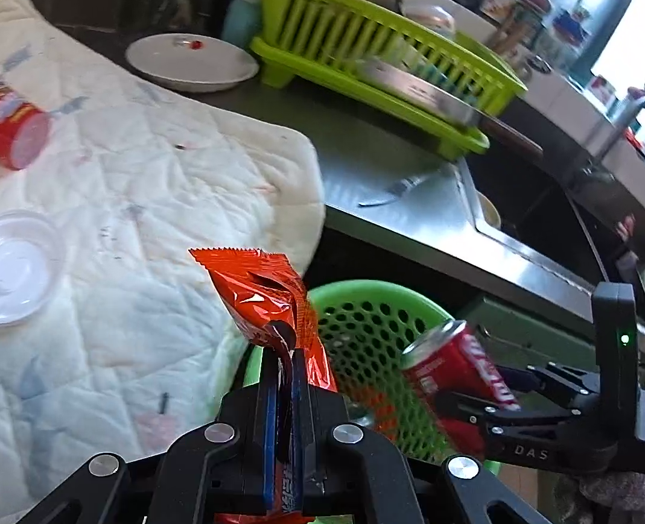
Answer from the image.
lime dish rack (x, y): (373, 45)
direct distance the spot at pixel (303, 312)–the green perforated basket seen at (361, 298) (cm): 25.5
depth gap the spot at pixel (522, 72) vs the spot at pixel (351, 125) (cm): 17.3
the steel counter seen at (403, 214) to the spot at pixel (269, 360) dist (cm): 34.5
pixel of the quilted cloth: (131, 166)
